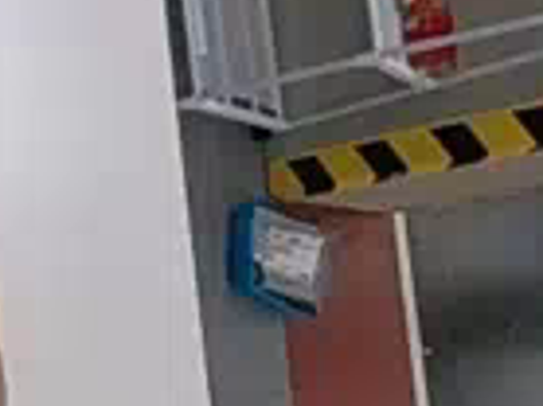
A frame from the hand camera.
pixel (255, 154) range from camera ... 84.6in
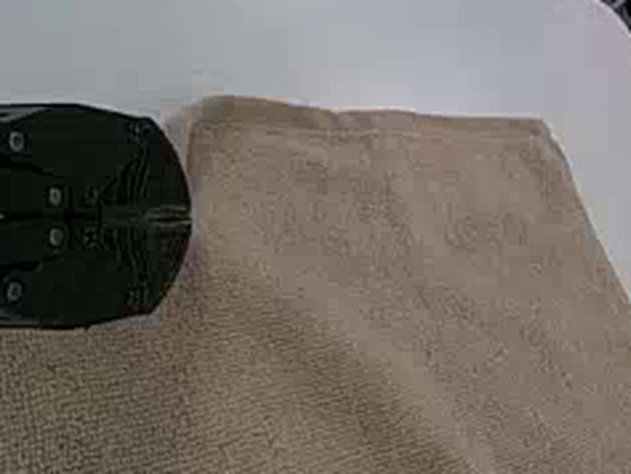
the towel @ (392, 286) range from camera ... 9.9in
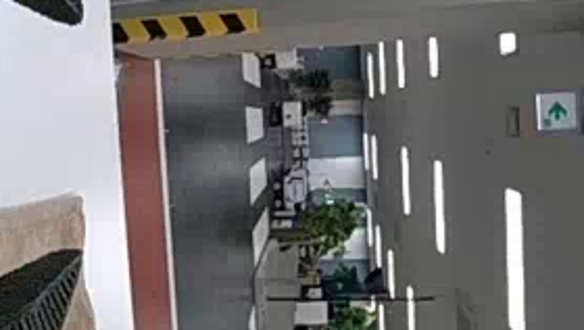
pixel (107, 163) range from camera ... 20.2in
